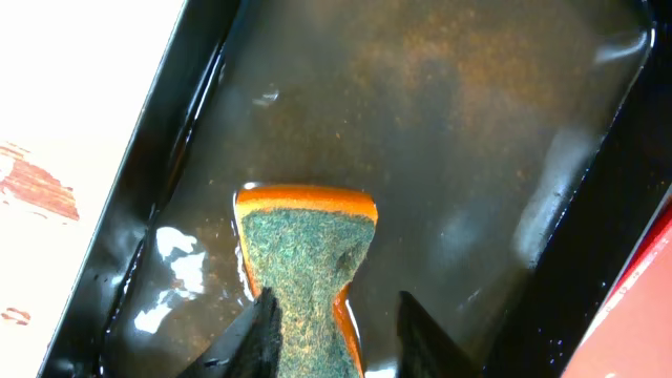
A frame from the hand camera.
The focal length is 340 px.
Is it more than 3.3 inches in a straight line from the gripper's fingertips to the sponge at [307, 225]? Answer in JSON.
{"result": false}

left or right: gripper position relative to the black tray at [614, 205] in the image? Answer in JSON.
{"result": "left"}

